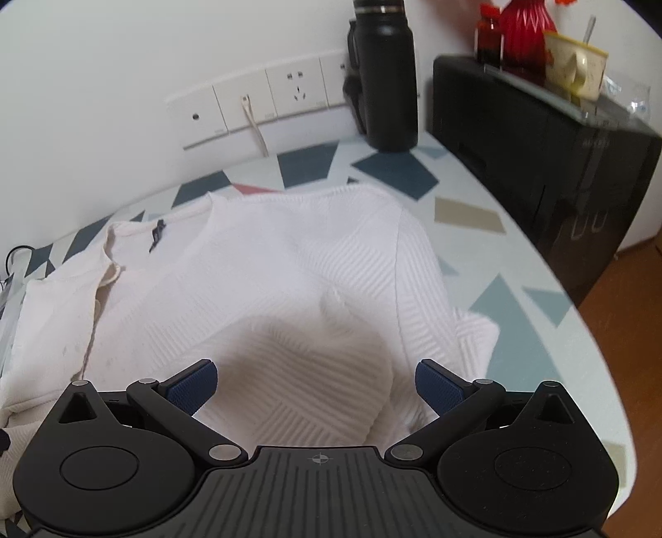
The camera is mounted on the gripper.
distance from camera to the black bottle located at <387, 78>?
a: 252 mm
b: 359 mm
b
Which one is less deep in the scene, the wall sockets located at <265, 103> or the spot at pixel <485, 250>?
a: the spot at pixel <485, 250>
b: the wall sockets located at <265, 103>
a
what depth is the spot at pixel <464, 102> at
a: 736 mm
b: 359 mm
b
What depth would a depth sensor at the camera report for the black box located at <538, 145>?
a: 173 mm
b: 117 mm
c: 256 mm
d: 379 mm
c
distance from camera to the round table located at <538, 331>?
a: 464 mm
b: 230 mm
b
